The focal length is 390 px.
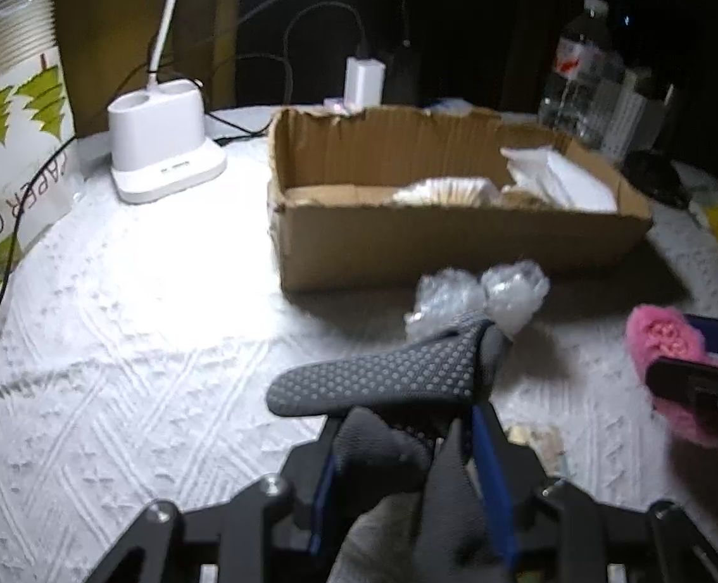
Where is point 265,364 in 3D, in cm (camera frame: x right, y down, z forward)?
(-4.6, 3.5, 18.4)

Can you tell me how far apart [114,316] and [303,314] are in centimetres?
11.5

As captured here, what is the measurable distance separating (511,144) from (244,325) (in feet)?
0.831

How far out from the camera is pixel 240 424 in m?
0.161

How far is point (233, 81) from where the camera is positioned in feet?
1.607

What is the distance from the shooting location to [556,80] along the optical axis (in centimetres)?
39.5

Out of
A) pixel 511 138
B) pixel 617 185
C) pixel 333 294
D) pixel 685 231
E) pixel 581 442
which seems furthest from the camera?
pixel 685 231

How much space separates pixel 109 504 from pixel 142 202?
230 millimetres

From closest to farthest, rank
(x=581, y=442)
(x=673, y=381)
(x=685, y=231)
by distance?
(x=673, y=381) → (x=581, y=442) → (x=685, y=231)

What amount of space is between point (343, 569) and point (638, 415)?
18.3 cm

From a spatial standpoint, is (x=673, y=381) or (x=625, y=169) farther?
(x=625, y=169)

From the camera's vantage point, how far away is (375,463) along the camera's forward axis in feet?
0.275

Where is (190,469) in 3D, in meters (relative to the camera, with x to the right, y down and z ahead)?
(-0.075, 0.074, 0.142)

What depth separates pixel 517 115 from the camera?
0.501m

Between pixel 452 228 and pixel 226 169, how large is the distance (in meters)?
0.223

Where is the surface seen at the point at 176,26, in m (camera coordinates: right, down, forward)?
(-0.254, -0.351, 0.382)

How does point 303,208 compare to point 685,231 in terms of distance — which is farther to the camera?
point 685,231

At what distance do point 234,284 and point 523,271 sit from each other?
0.525ft

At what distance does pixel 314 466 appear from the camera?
3.10 inches

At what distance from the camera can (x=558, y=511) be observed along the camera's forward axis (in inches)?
2.33

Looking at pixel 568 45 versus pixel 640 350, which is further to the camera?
pixel 568 45

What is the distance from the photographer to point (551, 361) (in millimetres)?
200

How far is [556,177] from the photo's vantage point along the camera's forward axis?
0.897ft
